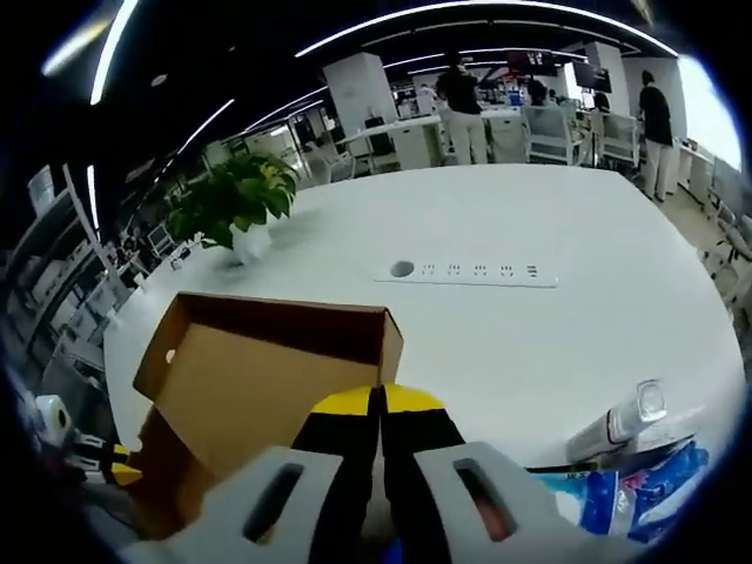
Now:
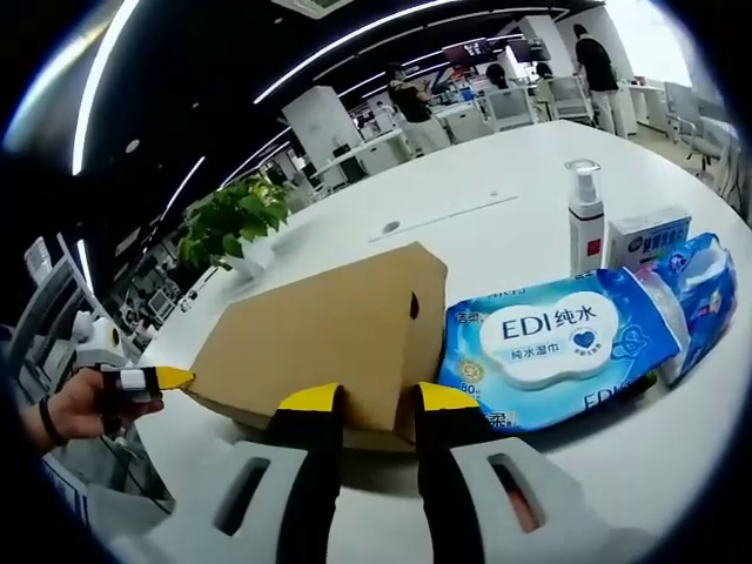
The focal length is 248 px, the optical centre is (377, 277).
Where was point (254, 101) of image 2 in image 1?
[295, 54]
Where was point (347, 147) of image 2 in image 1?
[380, 120]
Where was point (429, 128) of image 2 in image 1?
[470, 122]
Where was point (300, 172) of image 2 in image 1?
[328, 132]
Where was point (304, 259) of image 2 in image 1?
[299, 266]
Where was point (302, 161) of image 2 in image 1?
[332, 123]
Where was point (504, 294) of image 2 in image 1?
hidden
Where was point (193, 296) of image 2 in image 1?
[184, 254]
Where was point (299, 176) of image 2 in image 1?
[326, 136]
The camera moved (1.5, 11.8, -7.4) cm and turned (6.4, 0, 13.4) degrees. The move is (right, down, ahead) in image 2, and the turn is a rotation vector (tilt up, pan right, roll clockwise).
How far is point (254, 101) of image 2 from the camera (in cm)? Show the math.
Match in image 1: (295, 54)
Lens distortion: too large to triangulate
Estimated depth ≈ 315.7 cm
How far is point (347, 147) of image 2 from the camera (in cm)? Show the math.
Match in image 1: (380, 120)
Lens distortion: too large to triangulate
Estimated depth ≈ 466.6 cm
